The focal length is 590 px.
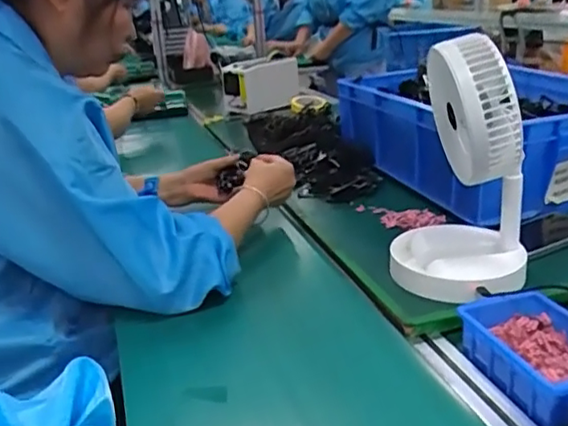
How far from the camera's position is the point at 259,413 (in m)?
0.858

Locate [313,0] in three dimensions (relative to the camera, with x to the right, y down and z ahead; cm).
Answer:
(10.4, -75.6, 212.9)

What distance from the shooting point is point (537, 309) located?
0.604 m

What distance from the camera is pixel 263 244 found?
88.9cm

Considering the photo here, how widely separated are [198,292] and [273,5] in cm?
186.1

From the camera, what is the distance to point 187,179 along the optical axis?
101.6cm

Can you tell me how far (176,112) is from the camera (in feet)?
6.005

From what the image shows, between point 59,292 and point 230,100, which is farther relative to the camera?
point 230,100

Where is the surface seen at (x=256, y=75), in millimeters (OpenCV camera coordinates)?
(-77, -381, 1653)

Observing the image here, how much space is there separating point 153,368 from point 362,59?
5.778 feet

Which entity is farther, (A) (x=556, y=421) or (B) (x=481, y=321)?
(B) (x=481, y=321)

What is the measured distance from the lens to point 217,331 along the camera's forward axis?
0.770 metres

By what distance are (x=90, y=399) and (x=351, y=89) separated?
3.007 feet

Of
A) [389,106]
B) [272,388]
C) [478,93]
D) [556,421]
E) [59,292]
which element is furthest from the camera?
[389,106]

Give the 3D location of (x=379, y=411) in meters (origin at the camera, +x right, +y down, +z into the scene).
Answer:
(0.142, 0.297, 0.877)

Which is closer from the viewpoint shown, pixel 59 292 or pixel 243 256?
pixel 59 292

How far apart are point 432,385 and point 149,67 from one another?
1.862 meters

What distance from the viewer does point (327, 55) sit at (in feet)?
7.779

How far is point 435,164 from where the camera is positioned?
91.9cm

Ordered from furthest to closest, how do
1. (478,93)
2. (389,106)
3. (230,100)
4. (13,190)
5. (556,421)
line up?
(230,100) > (389,106) > (13,190) > (478,93) > (556,421)

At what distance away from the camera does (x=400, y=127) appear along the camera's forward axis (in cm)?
95.9

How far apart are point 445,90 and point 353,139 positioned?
52.6cm

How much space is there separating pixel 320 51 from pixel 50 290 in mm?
1798
